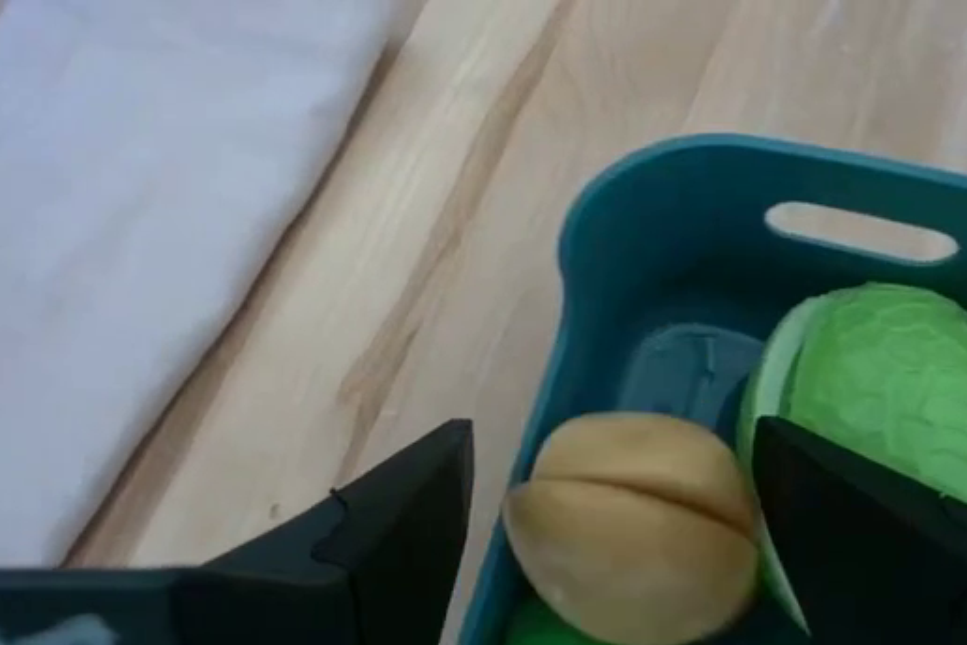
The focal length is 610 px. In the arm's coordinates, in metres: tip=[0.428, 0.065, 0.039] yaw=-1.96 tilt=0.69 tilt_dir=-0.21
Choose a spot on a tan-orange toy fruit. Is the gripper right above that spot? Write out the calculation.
Tan-orange toy fruit: pixel (628, 516)
Spot straight below the gripper: (612, 442)
Gap right in the image ~ 0.003 m
Gap up in the image ~ -0.014 m
Image right, in the arm's axes = (cos(yaw), sin(yaw)) = (cos(-1.96), sin(-1.96)) = (-0.379, -0.925)
Image up, in the arm's axes = (-sin(yaw), cos(yaw)) = (0.925, -0.379)
Move = gap right * image right + gap up * image up = 0.003 * (-0.379, -0.925) + (-0.014) * (0.925, -0.379) = (-0.014, 0.003) m
Target = tip + move = (0.428, 0.065) + (-0.014, 0.003) = (0.414, 0.068) m
Distance to move = sqrt((-0.014)**2 + 0.003**2) = 0.014 m
Lined up (within 0.02 m)? 0.014 < 0.02, so yes
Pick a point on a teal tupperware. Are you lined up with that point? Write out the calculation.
Teal tupperware: pixel (686, 278)
Spot straight below the gripper: (612, 442)
Gap right in the image ~ 0.017 m
Gap up in the image ~ 0.040 m
Image right, in the arm's axes = (cos(yaw), sin(yaw)) = (cos(-1.96), sin(-1.96)) = (-0.379, -0.925)
Image up, in the arm's axes = (-sin(yaw), cos(yaw)) = (0.925, -0.379)
Move = gap right * image right + gap up * image up = 0.017 * (-0.379, -0.925) + 0.040 * (0.925, -0.379) = (0.031, -0.031) m
Target = tip + move = (0.428, 0.065) + (0.031, -0.031) = (0.459, 0.034) m
Distance to move = sqrt(0.031**2 + (-0.031)**2) = 0.044 m
Lined up (within 0.02 m)? 0.044 >= 0.02, so no
